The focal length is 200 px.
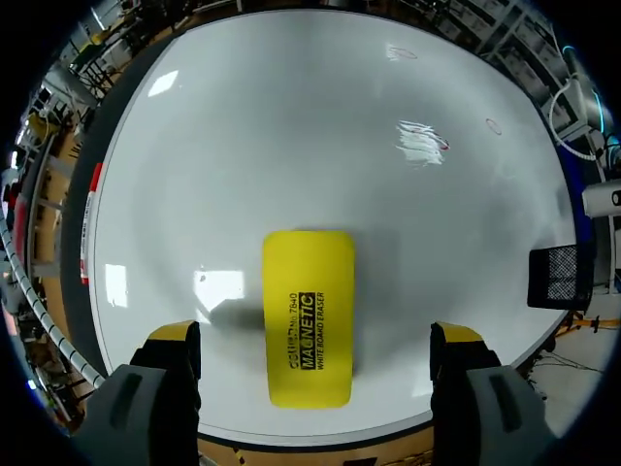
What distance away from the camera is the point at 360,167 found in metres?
0.142

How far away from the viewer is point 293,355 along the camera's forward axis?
97 mm

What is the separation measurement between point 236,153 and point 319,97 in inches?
3.47

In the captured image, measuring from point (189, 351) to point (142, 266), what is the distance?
0.112 meters

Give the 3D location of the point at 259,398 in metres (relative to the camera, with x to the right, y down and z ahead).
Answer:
(-0.042, 0.122, 0.115)

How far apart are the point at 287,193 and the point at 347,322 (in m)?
0.090

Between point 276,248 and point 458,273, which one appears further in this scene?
point 458,273

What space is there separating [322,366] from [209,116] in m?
0.211

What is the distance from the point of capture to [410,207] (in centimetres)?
14.0

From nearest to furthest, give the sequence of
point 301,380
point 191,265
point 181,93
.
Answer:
point 301,380, point 191,265, point 181,93

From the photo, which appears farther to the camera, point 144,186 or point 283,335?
point 144,186

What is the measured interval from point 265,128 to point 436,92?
0.656 feet

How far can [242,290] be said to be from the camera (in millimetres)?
126

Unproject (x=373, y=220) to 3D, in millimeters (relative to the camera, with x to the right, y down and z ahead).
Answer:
(40, -12, 137)

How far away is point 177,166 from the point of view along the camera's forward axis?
13.5 centimetres

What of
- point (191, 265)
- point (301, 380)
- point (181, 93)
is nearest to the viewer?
point (301, 380)

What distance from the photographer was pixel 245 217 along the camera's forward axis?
0.133 m

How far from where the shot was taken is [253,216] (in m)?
0.133

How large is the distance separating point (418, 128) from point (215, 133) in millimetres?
179

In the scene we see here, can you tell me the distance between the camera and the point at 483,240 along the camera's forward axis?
5.55 inches

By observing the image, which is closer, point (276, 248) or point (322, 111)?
point (276, 248)

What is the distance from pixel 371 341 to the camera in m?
0.126

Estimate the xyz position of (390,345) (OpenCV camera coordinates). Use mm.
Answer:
(54, 78, 126)
